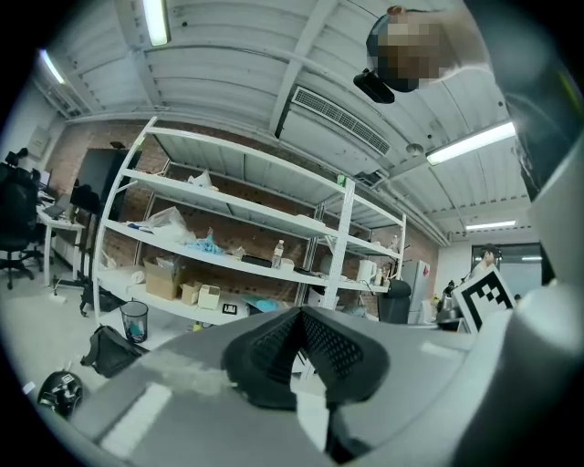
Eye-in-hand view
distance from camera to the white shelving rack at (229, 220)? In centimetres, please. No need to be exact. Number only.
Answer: 142
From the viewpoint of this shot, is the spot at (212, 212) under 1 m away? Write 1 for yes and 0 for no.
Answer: 0
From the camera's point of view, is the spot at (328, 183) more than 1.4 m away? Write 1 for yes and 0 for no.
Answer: 0
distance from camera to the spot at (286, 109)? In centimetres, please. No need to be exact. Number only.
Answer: 123
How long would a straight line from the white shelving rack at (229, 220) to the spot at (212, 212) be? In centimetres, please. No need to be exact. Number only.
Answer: 21
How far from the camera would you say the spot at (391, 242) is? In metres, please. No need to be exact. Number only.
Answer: 2.29
